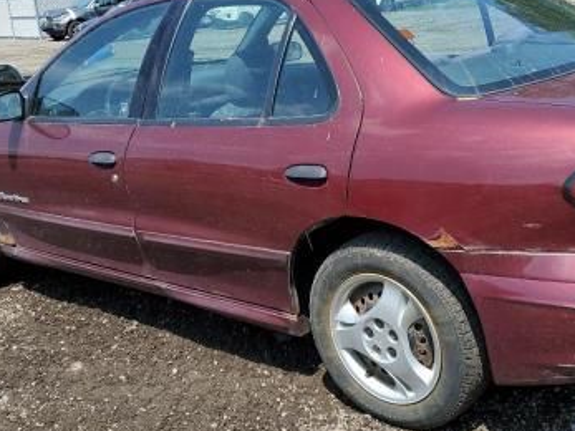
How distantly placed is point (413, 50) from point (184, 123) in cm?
106

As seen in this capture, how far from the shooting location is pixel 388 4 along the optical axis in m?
3.00

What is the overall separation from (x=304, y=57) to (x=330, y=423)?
137 centimetres

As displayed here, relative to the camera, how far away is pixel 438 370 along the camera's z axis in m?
2.75

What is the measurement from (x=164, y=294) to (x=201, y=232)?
48 centimetres

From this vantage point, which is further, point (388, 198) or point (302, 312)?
point (302, 312)

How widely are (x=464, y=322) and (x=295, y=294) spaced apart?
0.74m

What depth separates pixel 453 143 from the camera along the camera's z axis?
2515 mm

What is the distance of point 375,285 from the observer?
2882 mm

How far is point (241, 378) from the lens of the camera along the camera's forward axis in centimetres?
348

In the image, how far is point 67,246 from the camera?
4.10m

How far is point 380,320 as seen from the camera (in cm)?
288

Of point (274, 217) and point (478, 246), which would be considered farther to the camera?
point (274, 217)

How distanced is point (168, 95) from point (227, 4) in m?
0.46

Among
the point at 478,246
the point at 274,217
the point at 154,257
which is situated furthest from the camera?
the point at 154,257

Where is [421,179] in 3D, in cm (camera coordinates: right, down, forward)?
(43, -11, 257)

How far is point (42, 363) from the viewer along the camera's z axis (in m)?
3.89

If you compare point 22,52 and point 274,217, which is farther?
point 22,52

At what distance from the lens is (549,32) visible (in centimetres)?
314

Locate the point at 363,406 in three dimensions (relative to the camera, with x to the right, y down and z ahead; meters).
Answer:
(0.28, 0.71, 3.04)

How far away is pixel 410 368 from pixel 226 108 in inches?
49.0

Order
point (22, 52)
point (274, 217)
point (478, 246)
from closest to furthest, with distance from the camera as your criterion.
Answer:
point (478, 246) → point (274, 217) → point (22, 52)

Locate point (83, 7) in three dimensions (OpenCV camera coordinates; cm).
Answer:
(-731, -748, 2954)
